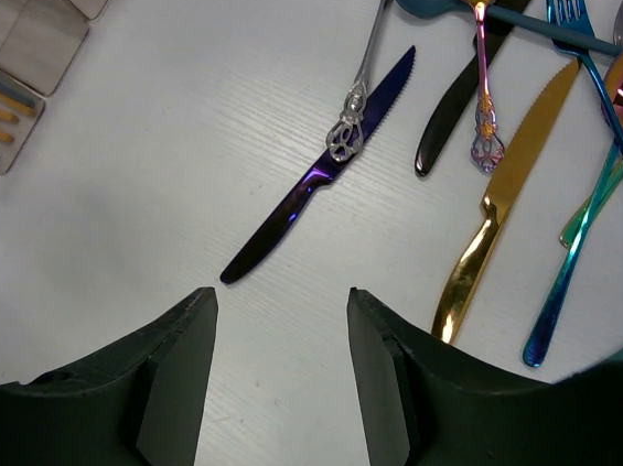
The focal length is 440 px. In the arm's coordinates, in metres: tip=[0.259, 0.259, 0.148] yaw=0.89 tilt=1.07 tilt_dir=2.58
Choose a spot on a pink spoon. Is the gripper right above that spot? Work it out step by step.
Pink spoon: pixel (482, 50)
Spot straight below the gripper: (331, 310)
Error right in the picture ≈ 0.106 m
Error up in the picture ≈ 0.168 m
Picture right, in the arm's axes = (cos(yaw), sin(yaw)) = (cos(0.89), sin(0.89)) = (0.629, 0.777)
Picture up, in the arm's axes = (-sin(yaw), cos(yaw)) = (-0.777, 0.629)
Move = error right × picture right + error up × picture up = 0.106 × (0.629, 0.777) + 0.168 × (-0.777, 0.629) = (-0.064, 0.188) m
Goal = tip + move = (0.259, 0.259) + (-0.064, 0.188) = (0.195, 0.447) m
Length of the move = √((-0.064)² + 0.188²) = 0.199 m
Lined up (within 0.02 m)? 0.199 ≥ 0.02, so no
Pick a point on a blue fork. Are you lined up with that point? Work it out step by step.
Blue fork: pixel (601, 86)
Spot straight below the gripper: (331, 310)
Error right in the picture ≈ 0.171 m
Error up in the picture ≈ 0.133 m
Picture right, in the arm's axes = (cos(yaw), sin(yaw)) = (cos(0.89), sin(0.89)) = (0.629, 0.777)
Picture up, in the arm's axes = (-sin(yaw), cos(yaw)) = (-0.777, 0.629)
Move = error right × picture right + error up × picture up = 0.171 × (0.629, 0.777) + 0.133 × (-0.777, 0.629) = (0.004, 0.217) m
Goal = tip + move = (0.259, 0.259) + (0.004, 0.217) = (0.263, 0.476) m
Length of the move = √(0.004² + 0.217²) = 0.217 m
Lined up (within 0.02 m)? 0.217 ≥ 0.02, so no
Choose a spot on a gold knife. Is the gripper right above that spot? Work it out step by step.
Gold knife: pixel (500, 205)
Spot straight below the gripper: (331, 310)
Error right in the picture ≈ 0.108 m
Error up in the picture ≈ 0.064 m
Picture right, in the arm's axes = (cos(yaw), sin(yaw)) = (cos(0.89), sin(0.89)) = (0.629, 0.777)
Picture up, in the arm's axes = (-sin(yaw), cos(yaw)) = (-0.777, 0.629)
Move = error right × picture right + error up × picture up = 0.108 × (0.629, 0.777) + 0.064 × (-0.777, 0.629) = (0.018, 0.124) m
Goal = tip + move = (0.259, 0.259) + (0.018, 0.124) = (0.277, 0.383) m
Length of the move = √(0.018² + 0.124²) = 0.125 m
Lined up (within 0.02 m)? 0.125 ≥ 0.02, so no
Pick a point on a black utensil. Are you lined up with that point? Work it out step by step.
Black utensil: pixel (460, 107)
Spot straight below the gripper: (331, 310)
Error right in the picture ≈ 0.090 m
Error up in the picture ≈ 0.132 m
Picture right, in the arm's axes = (cos(yaw), sin(yaw)) = (cos(0.89), sin(0.89)) = (0.629, 0.777)
Picture up, in the arm's axes = (-sin(yaw), cos(yaw)) = (-0.777, 0.629)
Move = error right × picture right + error up × picture up = 0.090 × (0.629, 0.777) + 0.132 × (-0.777, 0.629) = (-0.046, 0.153) m
Goal = tip + move = (0.259, 0.259) + (-0.046, 0.153) = (0.213, 0.412) m
Length of the move = √((-0.046)² + 0.153²) = 0.160 m
Lined up (within 0.02 m)? 0.160 ≥ 0.02, so no
